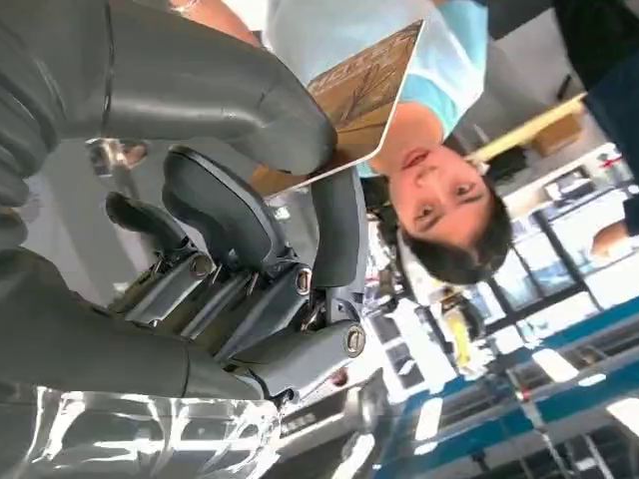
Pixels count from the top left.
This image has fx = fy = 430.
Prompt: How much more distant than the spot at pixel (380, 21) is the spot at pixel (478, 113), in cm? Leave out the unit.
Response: 193.6

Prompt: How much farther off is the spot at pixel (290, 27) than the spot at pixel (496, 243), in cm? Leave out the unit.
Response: 16.7

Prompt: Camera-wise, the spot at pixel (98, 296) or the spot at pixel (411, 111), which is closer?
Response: spot at pixel (411, 111)

